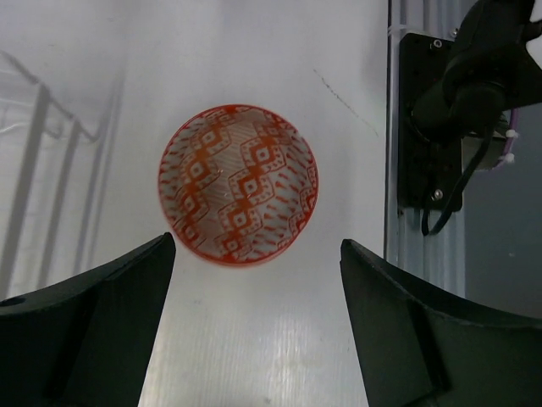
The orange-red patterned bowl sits 11.4 inches from the camera.
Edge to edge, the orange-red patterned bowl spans 4.6 inches.
